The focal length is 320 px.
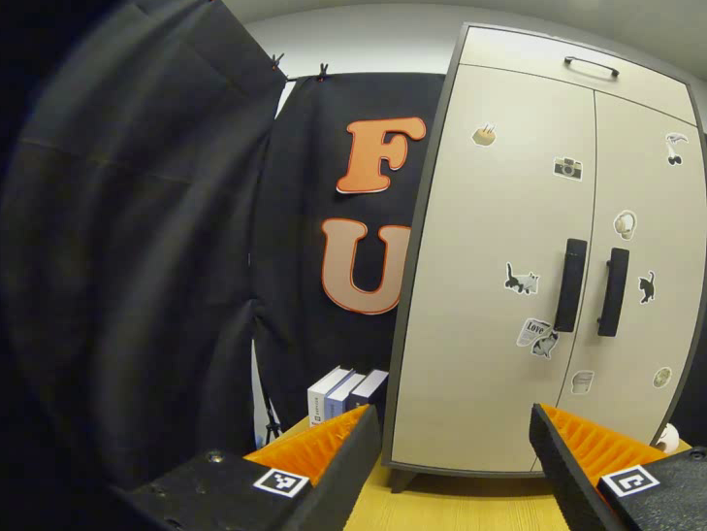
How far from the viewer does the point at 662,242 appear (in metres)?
0.31

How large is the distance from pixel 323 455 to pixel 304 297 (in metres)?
1.02

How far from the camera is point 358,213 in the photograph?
40.21 inches

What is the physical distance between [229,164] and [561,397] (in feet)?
3.75

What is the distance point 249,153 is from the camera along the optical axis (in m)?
1.05

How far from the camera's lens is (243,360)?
1067 mm

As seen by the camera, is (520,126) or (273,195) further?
(273,195)

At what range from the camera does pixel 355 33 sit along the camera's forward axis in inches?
43.34

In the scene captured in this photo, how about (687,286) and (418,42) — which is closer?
(687,286)

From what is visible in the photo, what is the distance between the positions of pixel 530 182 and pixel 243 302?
101.7 centimetres

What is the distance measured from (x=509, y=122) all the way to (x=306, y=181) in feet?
2.74

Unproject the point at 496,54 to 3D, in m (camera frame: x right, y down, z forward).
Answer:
(0.222, -0.451, 0.408)

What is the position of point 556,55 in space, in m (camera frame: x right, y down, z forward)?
(0.339, -0.469, 0.369)

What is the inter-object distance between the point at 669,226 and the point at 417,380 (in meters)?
0.51

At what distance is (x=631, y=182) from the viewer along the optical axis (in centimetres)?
32.6

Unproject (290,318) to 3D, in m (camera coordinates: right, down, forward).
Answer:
(-0.243, 0.219, 1.130)

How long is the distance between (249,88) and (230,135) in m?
0.22

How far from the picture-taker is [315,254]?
3.561 feet

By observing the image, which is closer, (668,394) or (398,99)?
(668,394)

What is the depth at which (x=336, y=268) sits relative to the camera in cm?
104.4

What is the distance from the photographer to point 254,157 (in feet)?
3.52
